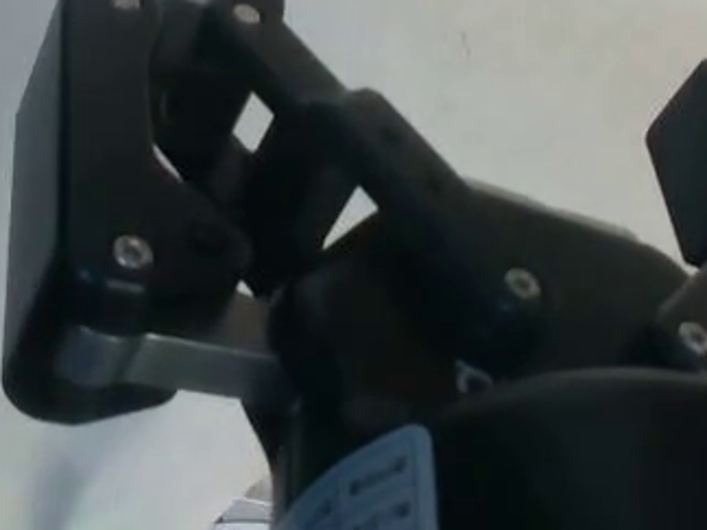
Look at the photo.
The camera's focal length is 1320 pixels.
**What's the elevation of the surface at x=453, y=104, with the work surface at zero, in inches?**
around 0.0 inches

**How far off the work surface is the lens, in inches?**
around 14.4 inches

